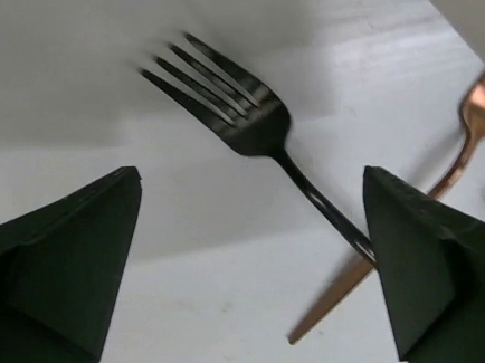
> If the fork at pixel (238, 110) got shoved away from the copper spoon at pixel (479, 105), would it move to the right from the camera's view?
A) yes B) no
B) no
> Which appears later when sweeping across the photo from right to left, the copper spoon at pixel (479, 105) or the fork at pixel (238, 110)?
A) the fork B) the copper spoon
A) the fork
